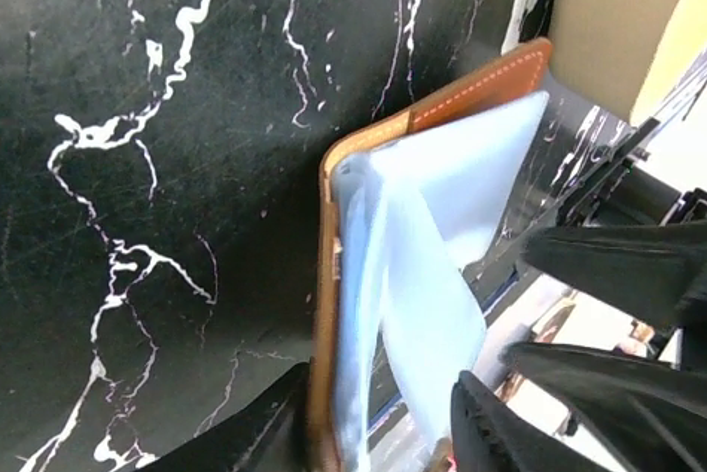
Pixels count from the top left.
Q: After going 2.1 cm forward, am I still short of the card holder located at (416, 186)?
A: yes
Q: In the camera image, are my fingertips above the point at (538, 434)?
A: yes
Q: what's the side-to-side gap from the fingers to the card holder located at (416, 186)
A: 0.9 cm to the right
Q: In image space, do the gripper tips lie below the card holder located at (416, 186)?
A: yes
